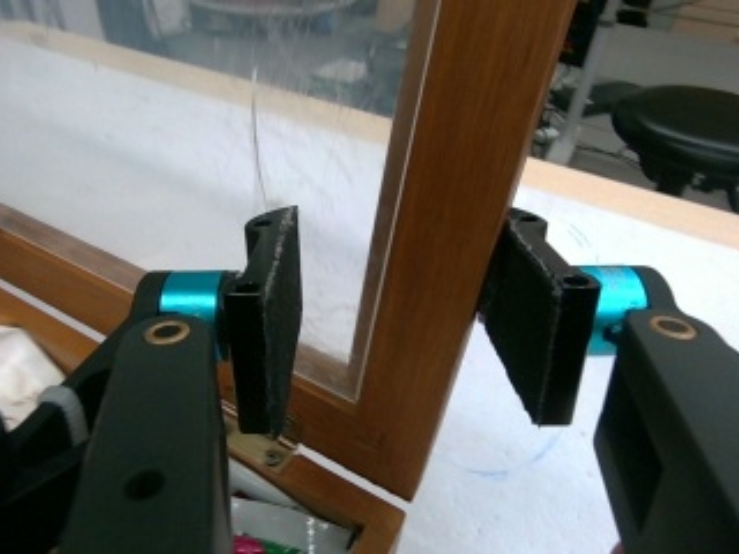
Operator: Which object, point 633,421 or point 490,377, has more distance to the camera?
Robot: Point 490,377.
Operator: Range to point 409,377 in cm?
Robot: 10 centimetres.
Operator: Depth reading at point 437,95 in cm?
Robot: 8 centimetres.
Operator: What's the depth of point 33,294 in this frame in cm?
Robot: 16 centimetres.
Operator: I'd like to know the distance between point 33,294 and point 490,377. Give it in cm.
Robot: 17 centimetres.
